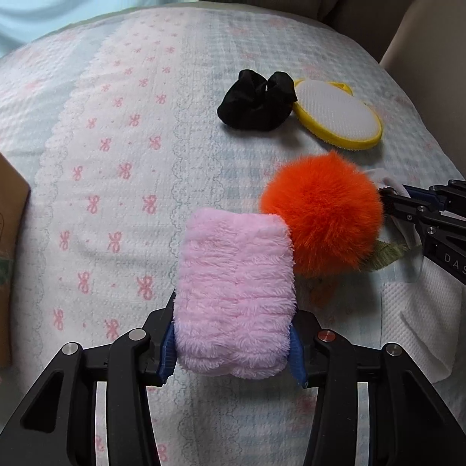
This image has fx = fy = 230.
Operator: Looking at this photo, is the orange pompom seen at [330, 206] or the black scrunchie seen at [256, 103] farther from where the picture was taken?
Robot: The black scrunchie.
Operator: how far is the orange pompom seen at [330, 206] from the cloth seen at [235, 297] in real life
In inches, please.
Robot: 2.4 in.
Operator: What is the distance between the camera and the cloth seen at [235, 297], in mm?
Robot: 87 mm.
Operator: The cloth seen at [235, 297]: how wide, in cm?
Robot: 4.8 cm.
